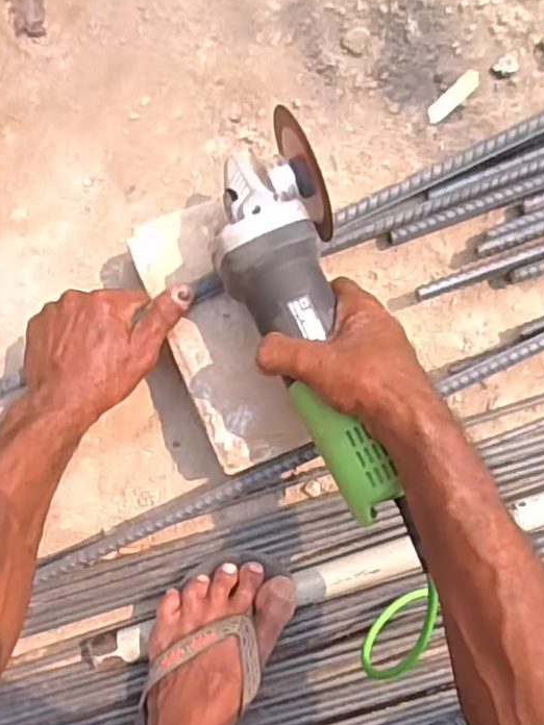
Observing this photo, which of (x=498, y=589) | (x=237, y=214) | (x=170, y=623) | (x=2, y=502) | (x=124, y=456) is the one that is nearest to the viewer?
(x=498, y=589)

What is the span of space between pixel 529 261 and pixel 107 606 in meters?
0.49

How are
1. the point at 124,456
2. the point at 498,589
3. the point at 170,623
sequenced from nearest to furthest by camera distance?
1. the point at 498,589
2. the point at 170,623
3. the point at 124,456

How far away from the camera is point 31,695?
60.6cm

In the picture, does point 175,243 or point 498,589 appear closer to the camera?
point 498,589

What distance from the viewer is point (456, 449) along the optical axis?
1.252ft

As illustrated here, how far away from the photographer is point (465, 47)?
0.65m

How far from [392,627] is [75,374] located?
0.35 m

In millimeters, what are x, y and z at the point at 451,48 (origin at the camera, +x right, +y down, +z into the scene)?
(161, -274, 654)

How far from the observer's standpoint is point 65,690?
60.0 cm

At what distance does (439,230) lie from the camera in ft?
2.15

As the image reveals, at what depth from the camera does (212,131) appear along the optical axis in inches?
25.86

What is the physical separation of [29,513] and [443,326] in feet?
1.33

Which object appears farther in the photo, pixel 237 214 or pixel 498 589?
pixel 237 214

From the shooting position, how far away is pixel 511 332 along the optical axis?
63.5cm

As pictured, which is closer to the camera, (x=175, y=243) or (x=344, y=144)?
(x=175, y=243)

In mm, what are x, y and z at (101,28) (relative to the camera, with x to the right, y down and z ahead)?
(-149, -290, 673)

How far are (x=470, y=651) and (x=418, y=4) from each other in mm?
559

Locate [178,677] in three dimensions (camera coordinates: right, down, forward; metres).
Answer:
(-0.077, 0.257, 0.539)

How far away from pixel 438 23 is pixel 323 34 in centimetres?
10.1

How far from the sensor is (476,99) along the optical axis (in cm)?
64.9

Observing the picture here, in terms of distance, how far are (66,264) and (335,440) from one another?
0.32 m

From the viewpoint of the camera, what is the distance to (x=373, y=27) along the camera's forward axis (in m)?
0.66
